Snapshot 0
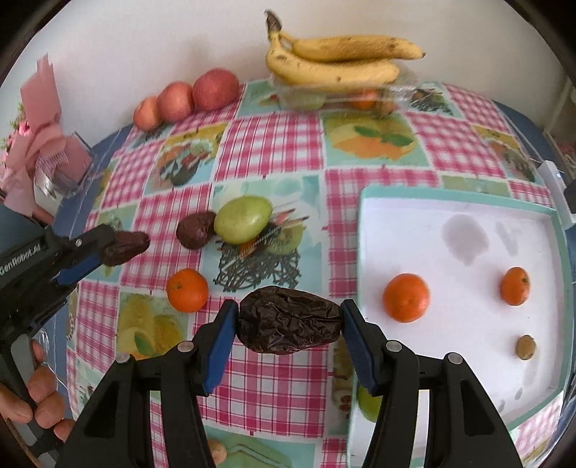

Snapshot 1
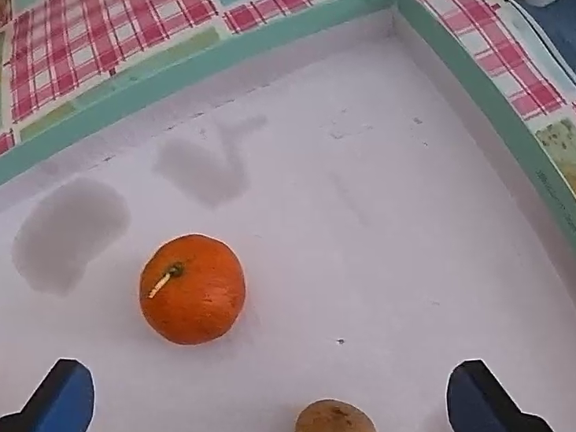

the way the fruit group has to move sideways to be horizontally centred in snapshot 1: right.
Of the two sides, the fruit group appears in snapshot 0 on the right.
